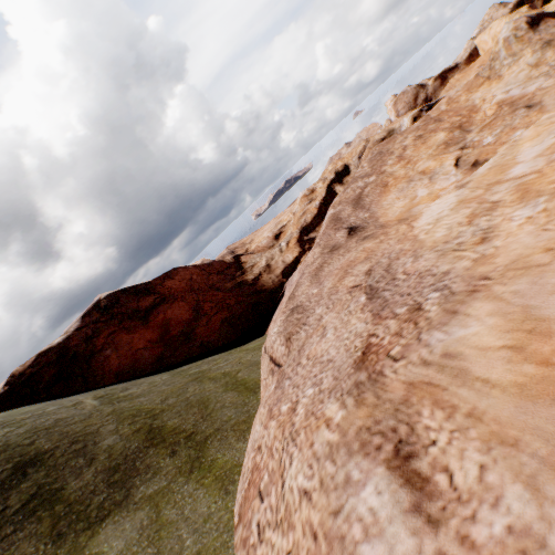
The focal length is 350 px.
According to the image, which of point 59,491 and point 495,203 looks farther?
point 59,491

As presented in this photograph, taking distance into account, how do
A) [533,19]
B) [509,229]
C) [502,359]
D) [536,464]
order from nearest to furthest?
[536,464] < [502,359] < [509,229] < [533,19]

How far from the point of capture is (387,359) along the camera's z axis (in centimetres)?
661

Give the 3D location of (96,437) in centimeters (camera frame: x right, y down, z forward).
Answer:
(-634, 563, 1241)

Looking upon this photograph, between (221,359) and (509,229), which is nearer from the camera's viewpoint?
(509,229)

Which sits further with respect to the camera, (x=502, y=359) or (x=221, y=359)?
(x=221, y=359)

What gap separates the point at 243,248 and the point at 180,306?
24.1 m

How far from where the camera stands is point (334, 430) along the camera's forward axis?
18.3 feet

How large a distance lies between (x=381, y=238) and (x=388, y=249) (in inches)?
66.8

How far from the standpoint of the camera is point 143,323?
84.0 ft

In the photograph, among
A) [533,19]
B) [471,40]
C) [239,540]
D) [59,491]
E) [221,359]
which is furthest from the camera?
[471,40]

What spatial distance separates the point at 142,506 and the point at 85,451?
3.90 m

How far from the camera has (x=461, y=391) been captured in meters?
5.05

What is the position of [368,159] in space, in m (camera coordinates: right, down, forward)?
(6.97, -8.95, 27.09)

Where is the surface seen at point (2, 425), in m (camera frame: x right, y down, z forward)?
(-11.43, 6.17, 14.78)

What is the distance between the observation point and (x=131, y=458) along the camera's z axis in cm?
1088

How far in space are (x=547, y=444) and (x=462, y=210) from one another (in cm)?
787

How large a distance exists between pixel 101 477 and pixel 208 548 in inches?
204

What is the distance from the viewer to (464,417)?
463 cm

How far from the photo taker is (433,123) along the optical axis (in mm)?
24909

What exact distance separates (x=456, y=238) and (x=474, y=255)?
147cm

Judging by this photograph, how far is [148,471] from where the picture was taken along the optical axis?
10231 millimetres

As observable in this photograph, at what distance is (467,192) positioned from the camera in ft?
35.7
